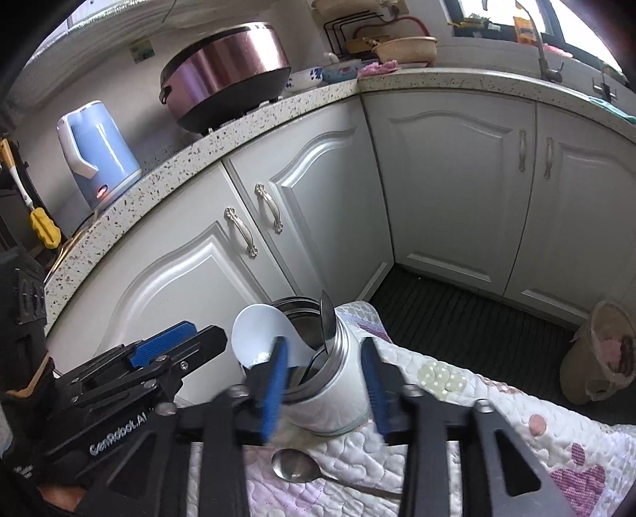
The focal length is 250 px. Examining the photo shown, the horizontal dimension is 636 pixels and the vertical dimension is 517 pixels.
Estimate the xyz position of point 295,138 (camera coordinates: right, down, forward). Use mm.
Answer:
(-49, -284, 424)

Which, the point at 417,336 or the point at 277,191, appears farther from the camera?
the point at 417,336

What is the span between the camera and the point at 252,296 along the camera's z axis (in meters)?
0.472

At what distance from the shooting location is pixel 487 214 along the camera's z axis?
551mm

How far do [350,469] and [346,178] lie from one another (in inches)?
23.74

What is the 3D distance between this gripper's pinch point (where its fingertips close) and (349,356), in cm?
4.7

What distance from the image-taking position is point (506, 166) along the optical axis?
41.6cm

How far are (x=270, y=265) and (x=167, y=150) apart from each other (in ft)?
1.794

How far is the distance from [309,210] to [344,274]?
253mm

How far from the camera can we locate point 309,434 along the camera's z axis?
0.229m

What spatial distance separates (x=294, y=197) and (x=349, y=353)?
0.387 m

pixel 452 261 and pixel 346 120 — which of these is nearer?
pixel 346 120

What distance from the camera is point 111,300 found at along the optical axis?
10.15 inches

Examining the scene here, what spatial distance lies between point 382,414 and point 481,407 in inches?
1.38

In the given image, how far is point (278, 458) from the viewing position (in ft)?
0.701

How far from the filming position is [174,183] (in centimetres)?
27.3

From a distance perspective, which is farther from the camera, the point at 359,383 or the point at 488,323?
the point at 488,323

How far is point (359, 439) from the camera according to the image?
21.2 centimetres

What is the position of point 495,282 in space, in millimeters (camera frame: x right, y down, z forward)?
(604, 1, 691)

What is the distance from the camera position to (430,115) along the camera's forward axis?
17.83 inches

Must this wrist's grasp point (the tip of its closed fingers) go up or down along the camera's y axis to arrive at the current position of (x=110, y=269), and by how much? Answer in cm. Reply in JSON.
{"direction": "up", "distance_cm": 5.5}

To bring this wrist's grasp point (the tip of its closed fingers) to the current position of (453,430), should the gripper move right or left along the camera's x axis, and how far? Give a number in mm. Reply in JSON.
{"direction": "right", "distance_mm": 43}

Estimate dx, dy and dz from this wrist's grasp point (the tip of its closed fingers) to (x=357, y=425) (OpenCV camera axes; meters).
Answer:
(0.037, 0.108, 0.088)

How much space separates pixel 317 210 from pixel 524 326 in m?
0.812

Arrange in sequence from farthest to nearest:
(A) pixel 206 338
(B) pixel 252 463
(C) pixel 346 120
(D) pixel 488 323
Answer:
(D) pixel 488 323
(C) pixel 346 120
(B) pixel 252 463
(A) pixel 206 338

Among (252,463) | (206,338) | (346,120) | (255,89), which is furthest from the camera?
(346,120)

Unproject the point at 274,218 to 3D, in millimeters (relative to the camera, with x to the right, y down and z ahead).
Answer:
(-88, -123, 455)
